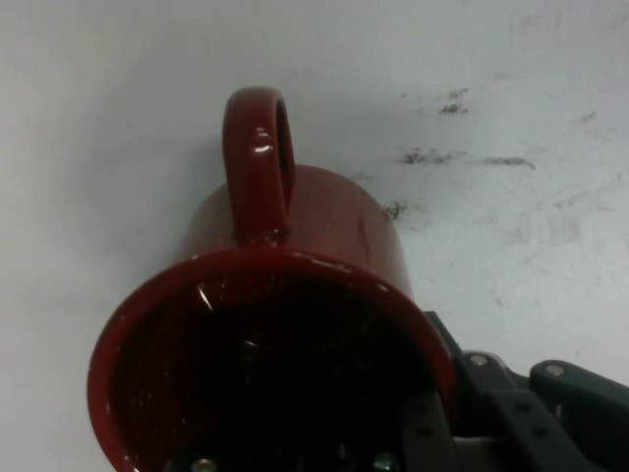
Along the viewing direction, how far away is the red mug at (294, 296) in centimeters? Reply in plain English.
The camera sees the red mug at (294, 296) at a depth of 19.5 cm.
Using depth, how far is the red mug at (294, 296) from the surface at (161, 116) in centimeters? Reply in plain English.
The distance of the red mug at (294, 296) from the surface at (161, 116) is about 8.4 cm.
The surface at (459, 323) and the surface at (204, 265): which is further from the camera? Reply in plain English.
Of the surface at (459, 323) and the surface at (204, 265), the camera is farther from the surface at (459, 323).
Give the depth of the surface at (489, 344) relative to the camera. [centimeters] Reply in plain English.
The surface at (489, 344) has a depth from the camera of 24.3 cm.
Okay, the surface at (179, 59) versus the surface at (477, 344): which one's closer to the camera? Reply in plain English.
Of the surface at (179, 59) and the surface at (477, 344), the camera is closer to the surface at (179, 59).
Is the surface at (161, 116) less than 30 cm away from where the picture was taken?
yes
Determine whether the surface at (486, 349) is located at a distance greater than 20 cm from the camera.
yes
